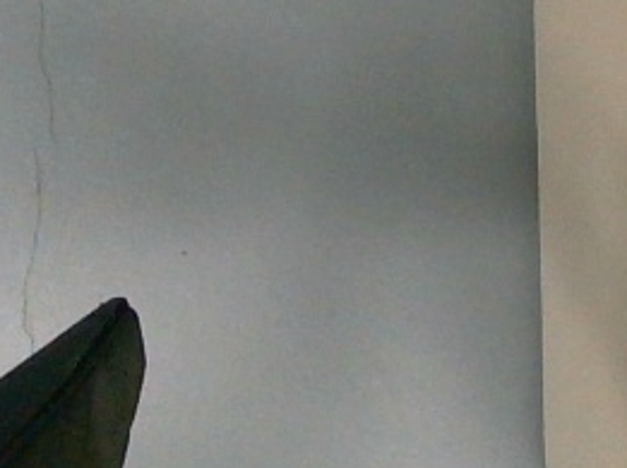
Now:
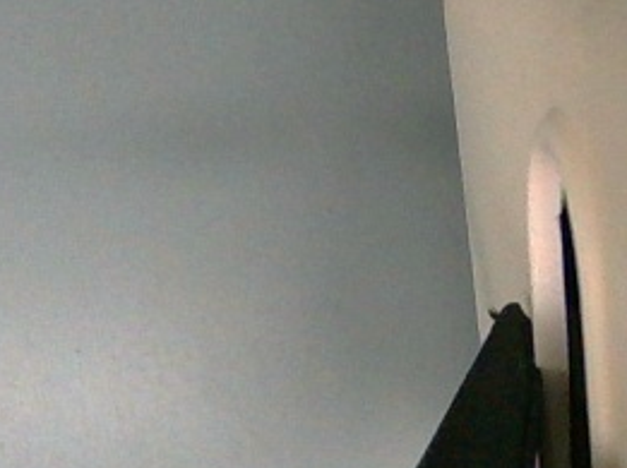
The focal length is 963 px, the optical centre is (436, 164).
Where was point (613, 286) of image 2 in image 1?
moved
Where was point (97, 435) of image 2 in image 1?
[193, 340]
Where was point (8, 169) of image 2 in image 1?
[110, 48]
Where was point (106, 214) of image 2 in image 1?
[215, 104]
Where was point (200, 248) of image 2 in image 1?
[314, 146]
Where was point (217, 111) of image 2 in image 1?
[339, 1]
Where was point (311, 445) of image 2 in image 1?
[421, 361]
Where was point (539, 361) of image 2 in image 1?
on the gripper
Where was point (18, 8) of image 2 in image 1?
out of view
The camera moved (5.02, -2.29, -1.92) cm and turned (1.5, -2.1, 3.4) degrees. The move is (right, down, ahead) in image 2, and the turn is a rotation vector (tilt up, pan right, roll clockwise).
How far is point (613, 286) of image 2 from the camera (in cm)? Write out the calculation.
Same point in image 1: it moved, so can't triangulate
Depth ≈ 7.4 cm
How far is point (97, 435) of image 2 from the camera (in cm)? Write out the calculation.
Same point in image 1: (193, 340)
Lens distortion: small
With the camera's turn undone = (193, 340) rotated by (-1.5, 2.1, -3.4) degrees = (241, 378)
Shift in x = 241 - 97 = 144 px
Pixels from centre = 241 - 436 = -195 px
Depth = (focal length * move right - pixels from centre * move ahead) / shift = (963 * 5.02 - (-195) * (-1.92)) / 144 = (4834.26 - 374.4) / 144 = 4459.86 / 144 = 31.0 cm
